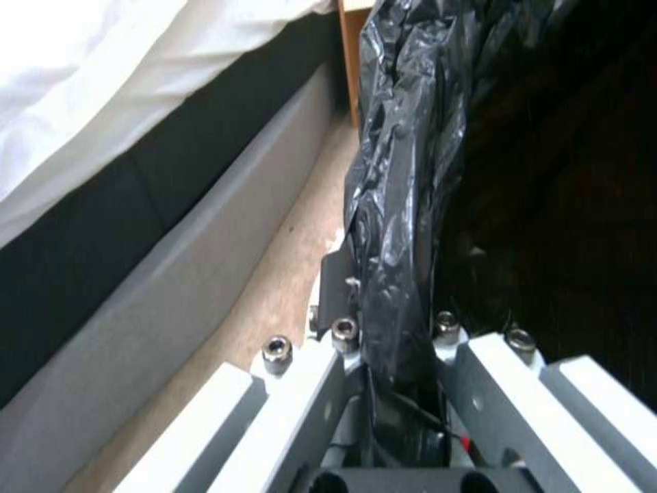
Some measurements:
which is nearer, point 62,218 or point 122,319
Looks like point 62,218.
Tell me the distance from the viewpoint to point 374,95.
Somewhere near 11.5 cm.
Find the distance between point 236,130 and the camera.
About 67.4 cm from the camera.
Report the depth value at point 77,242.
Roughly 43.7 cm.
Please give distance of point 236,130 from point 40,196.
Around 35.9 cm, point to point.
